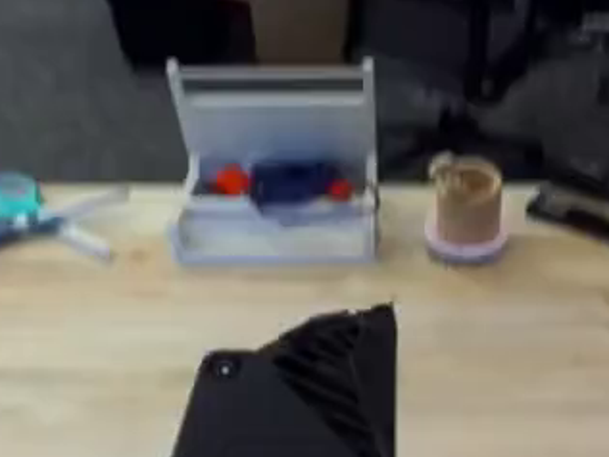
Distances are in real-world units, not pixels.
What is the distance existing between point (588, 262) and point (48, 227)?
20.54 inches

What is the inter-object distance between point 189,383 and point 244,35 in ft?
10.333

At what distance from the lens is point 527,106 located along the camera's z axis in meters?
2.725

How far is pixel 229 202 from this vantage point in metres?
0.660

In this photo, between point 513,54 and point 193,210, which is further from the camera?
point 513,54

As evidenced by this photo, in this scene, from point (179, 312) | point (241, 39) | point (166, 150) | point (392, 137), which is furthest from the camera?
point (241, 39)

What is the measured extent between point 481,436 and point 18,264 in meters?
0.455

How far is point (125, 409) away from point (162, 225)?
0.788 feet

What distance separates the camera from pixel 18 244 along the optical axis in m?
0.712

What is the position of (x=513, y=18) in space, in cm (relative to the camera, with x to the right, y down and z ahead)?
(60.4, -60.6, 199.3)

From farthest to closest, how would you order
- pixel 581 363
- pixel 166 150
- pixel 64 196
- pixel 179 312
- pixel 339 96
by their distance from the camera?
pixel 166 150 → pixel 64 196 → pixel 339 96 → pixel 179 312 → pixel 581 363

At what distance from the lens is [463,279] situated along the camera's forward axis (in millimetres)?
605

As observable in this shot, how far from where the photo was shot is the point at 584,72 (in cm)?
297.8

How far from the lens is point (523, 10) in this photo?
198.5cm

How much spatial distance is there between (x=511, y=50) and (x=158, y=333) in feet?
5.405

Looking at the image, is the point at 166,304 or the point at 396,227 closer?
the point at 166,304

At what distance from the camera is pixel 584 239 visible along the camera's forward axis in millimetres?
636

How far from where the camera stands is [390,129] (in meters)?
2.547

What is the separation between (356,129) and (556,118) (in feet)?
7.203

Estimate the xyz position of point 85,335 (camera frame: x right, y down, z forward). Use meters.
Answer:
(-0.176, 0.087, 0.593)

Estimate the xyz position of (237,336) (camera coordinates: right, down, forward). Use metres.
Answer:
(-0.053, 0.088, 0.572)

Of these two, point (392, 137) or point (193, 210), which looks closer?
point (193, 210)

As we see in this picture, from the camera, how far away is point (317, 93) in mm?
670
